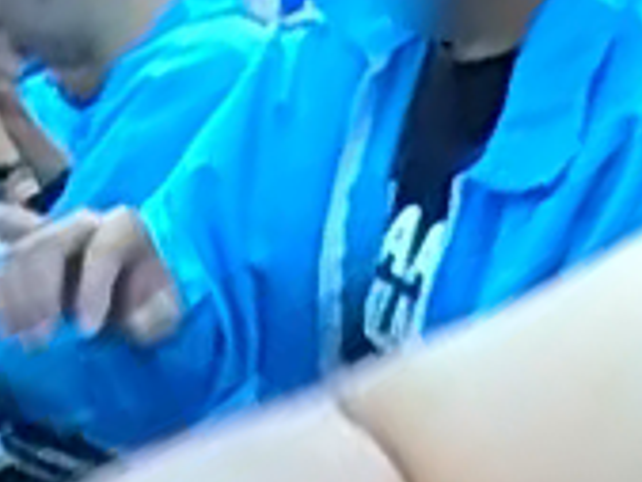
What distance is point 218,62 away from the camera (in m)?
1.841

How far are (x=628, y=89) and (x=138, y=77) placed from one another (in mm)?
718

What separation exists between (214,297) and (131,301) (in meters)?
0.307

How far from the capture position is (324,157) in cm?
148.1

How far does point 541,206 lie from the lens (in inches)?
48.86

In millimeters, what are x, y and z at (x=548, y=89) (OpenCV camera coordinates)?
(135, -90, 1264)

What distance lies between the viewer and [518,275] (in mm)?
1249

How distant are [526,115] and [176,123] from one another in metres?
0.565

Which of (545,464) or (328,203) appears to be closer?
(545,464)

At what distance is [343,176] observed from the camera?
1.484 m

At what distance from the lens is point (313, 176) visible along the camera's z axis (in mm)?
1488

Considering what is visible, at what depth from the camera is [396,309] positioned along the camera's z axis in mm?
1385

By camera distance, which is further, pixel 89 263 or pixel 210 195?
pixel 210 195

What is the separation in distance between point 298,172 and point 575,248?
0.320 meters

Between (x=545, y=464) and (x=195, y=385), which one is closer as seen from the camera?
(x=545, y=464)

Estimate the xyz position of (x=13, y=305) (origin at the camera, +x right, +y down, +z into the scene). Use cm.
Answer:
(-16.6, 3.5, 114.0)

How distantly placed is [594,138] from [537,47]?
7.0 centimetres

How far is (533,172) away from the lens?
4.128 feet

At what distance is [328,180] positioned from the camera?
1.485 metres

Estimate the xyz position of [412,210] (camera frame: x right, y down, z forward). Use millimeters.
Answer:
(59, -20, 1386)

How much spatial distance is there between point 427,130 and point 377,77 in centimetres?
5.8

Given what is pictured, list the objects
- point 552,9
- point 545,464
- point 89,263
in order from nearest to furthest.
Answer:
point 545,464 → point 89,263 → point 552,9

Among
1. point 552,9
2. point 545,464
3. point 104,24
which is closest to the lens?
point 545,464
